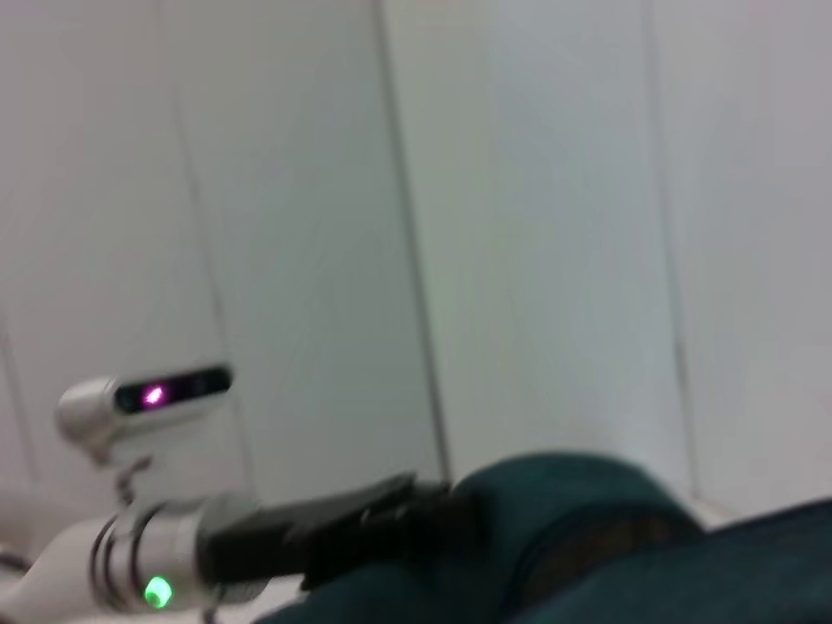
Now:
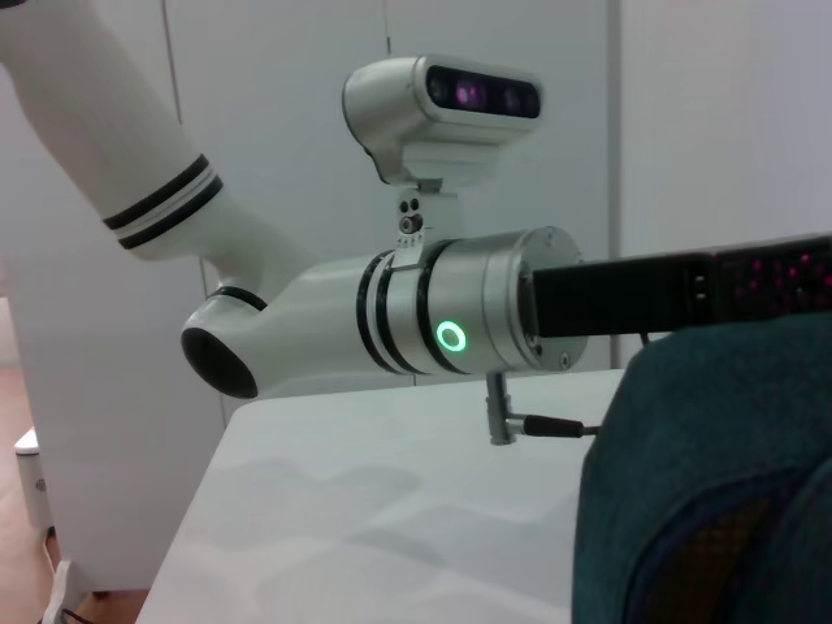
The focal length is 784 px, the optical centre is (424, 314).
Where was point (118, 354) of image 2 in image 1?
out of view
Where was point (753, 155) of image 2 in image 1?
[509, 303]
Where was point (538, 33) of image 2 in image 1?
[329, 198]
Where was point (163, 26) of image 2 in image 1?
out of view
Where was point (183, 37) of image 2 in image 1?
out of view
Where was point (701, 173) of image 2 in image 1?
[476, 315]
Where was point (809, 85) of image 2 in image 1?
[535, 251]
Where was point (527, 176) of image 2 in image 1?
[337, 321]
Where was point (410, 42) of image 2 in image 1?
[212, 217]
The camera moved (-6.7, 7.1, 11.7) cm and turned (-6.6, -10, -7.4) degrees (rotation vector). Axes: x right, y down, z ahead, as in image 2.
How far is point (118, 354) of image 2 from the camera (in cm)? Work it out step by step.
Same point in image 1: out of view, so can't triangulate
Depth by eye ~ 134.1 cm
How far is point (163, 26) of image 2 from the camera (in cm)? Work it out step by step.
Same point in image 1: out of view, so can't triangulate
Depth by eye ~ 114.9 cm
